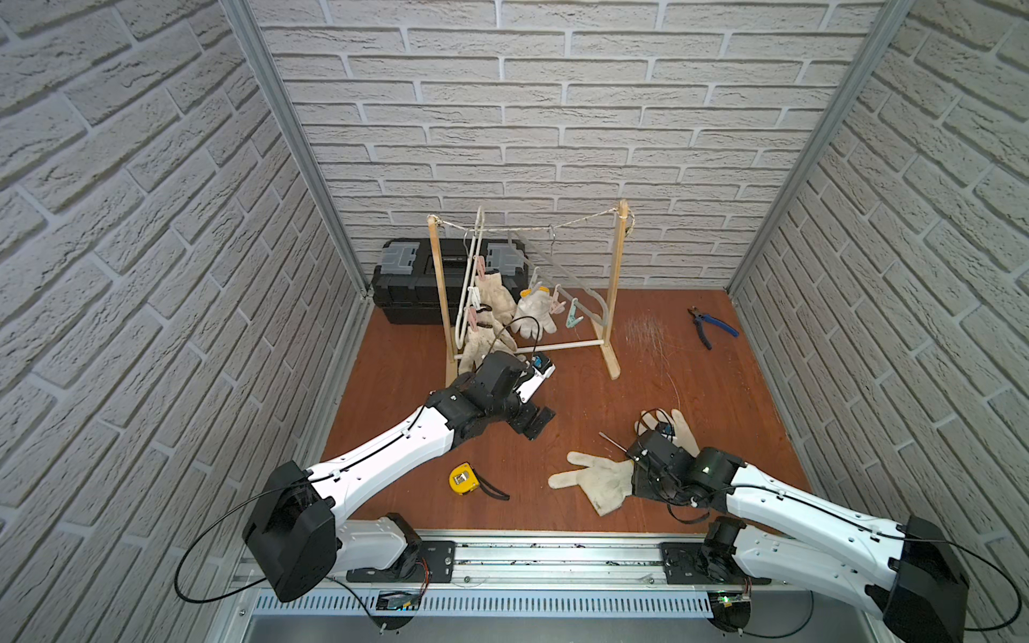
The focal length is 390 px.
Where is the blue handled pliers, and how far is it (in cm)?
(700, 318), 114.7 cm
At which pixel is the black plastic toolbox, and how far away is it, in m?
(403, 288), 1.005 m
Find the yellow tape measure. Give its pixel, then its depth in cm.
(463, 478), 83.3 cm
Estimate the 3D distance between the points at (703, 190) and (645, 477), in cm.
73.7
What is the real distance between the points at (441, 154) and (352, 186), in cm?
25.8
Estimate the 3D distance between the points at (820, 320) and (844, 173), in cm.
32.3
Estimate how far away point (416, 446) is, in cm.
50.8
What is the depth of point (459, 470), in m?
0.854
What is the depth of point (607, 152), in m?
0.939
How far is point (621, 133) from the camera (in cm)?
90.1
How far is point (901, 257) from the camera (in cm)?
70.0
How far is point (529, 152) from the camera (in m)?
0.937
